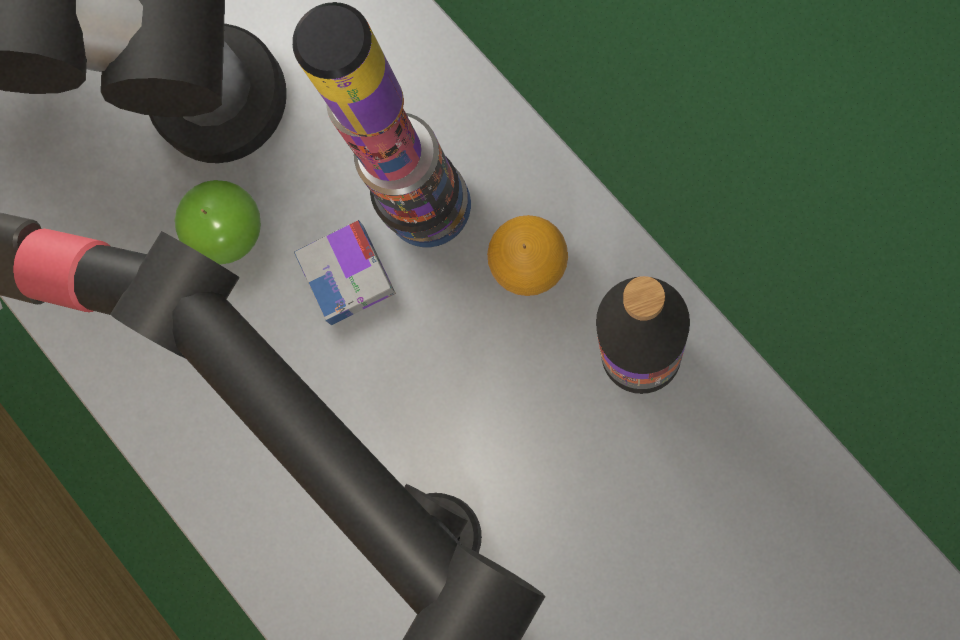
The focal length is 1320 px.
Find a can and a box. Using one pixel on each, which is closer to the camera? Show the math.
Can: at (348, 68), depth ≈ 85.9 cm
Box: at (344, 272), depth ≈ 127.3 cm
Depths: 85.9 < 127.3
Answer: can
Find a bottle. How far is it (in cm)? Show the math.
Pixel: (642, 333)
Edge pixels: (597, 335), (687, 335)
Size in the image = 687 - 597 = 90 px
Actual size ≈ 7.2 cm
Depth = focal length × actual size / size in the image = 1320 × 7.2 / 90 = 105.6 cm
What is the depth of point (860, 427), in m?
2.075
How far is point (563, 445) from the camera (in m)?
1.248
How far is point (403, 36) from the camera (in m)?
1.335
